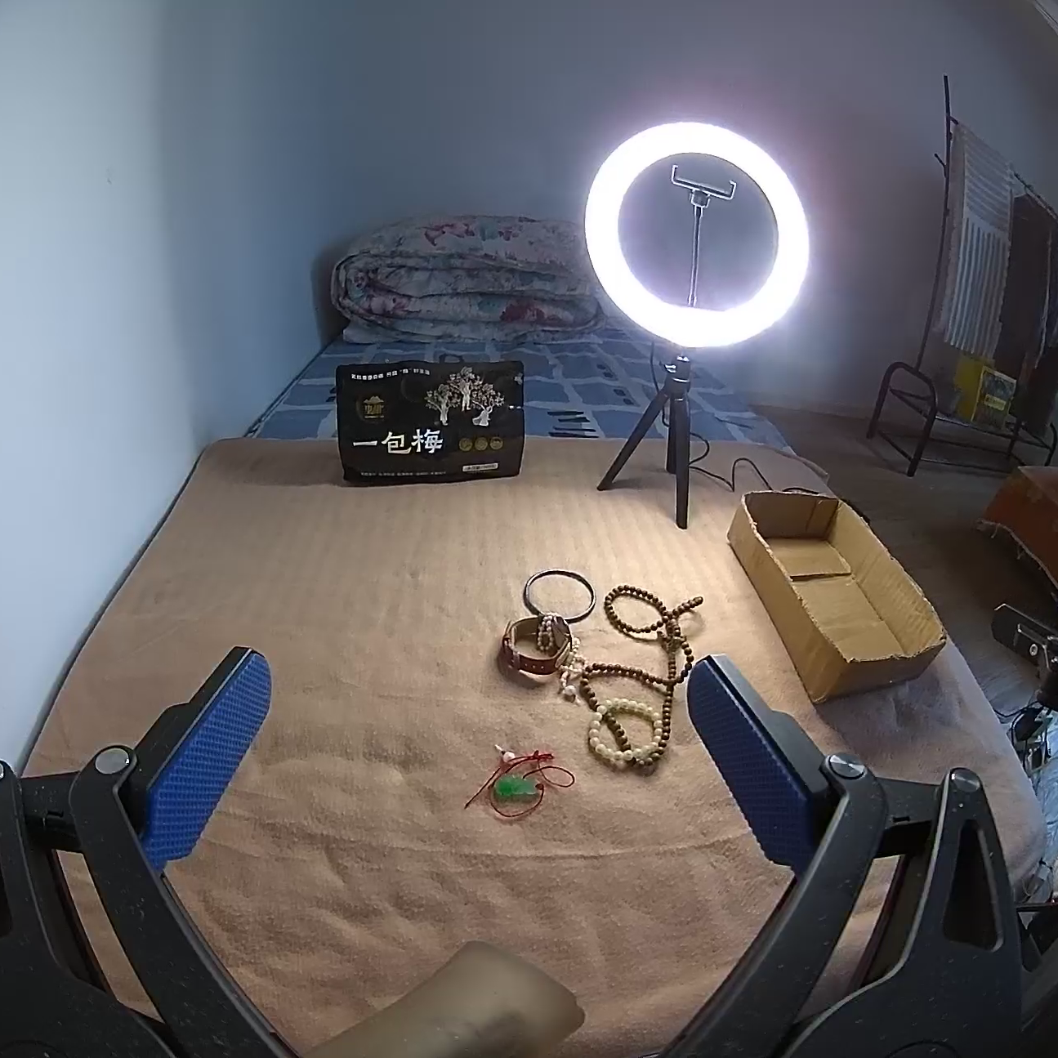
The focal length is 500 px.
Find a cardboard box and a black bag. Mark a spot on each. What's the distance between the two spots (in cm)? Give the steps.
Cardboard box: at (856, 624), depth ≈ 41.3 cm
Black bag: at (412, 421), depth ≈ 61.3 cm
Offset in the image plane ≈ 53.7 cm
Depth offset = 61.3 - 41.3 = 20.0 cm
Total distance = √(offset in the image plane² + depth offset²) = √(53.7² + 20.0²) = 57.3 cm
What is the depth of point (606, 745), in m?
0.340
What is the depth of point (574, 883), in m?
0.250
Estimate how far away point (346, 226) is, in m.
1.307
